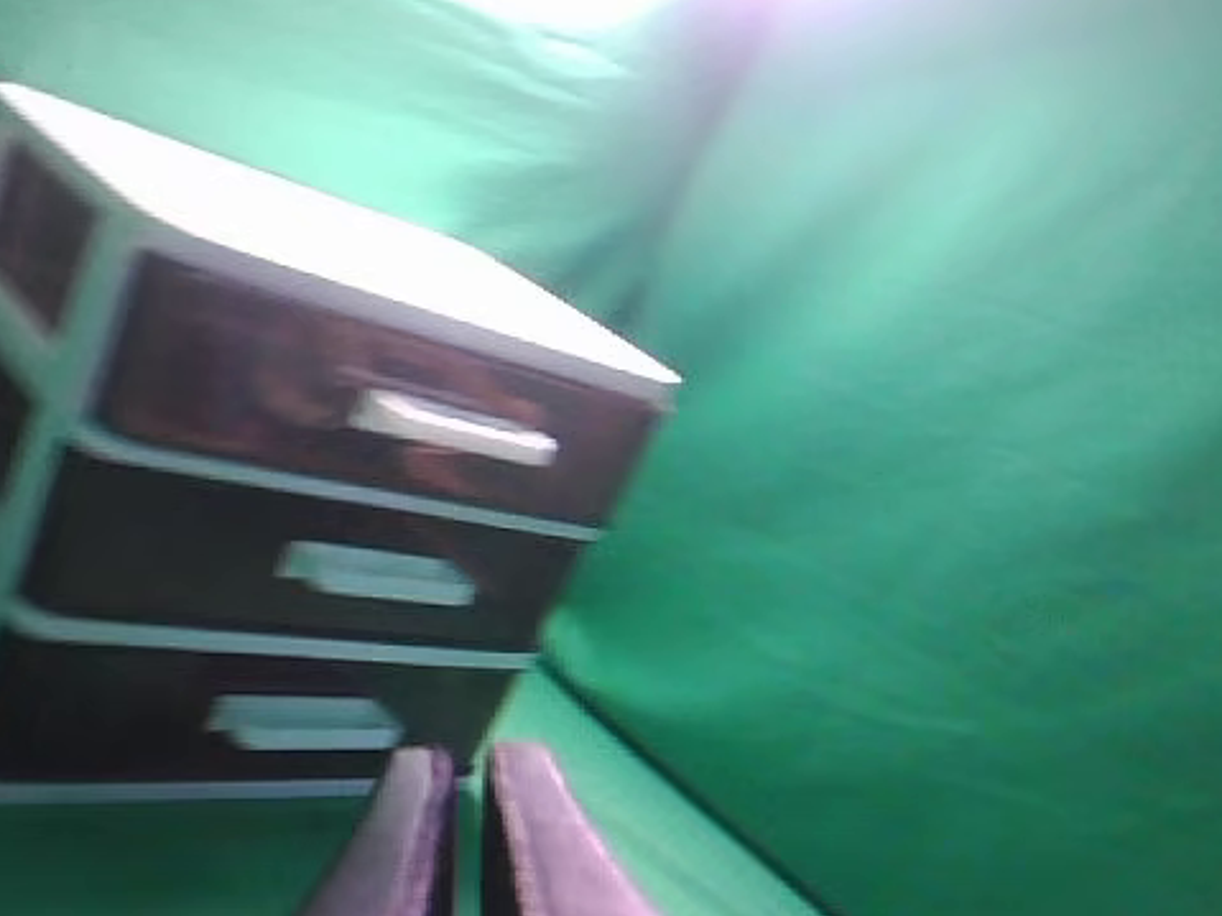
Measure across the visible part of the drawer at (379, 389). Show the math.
True size ≈ 7.8 cm
Edges: (352, 480), (397, 331)
Apparent size = sqrt((397 - 352)^2 + (480 - 331)^2) = 156 px
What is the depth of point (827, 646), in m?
0.848
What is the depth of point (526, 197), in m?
0.892
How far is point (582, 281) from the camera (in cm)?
95.3
